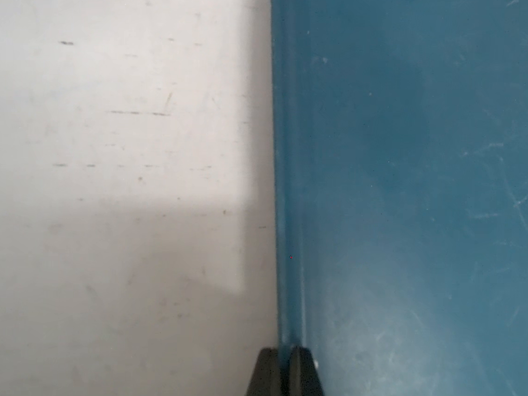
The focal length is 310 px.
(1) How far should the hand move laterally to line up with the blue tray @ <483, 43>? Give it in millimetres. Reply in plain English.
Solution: Relative to the jaws, the side-to-side position of the blue tray @ <483, 43> is 70 millimetres to the right.
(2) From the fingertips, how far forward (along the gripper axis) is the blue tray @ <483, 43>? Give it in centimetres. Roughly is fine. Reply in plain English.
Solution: The approach-axis offset between the TCP and the blue tray @ <483, 43> is 6 centimetres.
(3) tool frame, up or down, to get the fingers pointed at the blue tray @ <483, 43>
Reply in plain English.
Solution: In the tool frame, the vertical direction toward the blue tray @ <483, 43> is up.
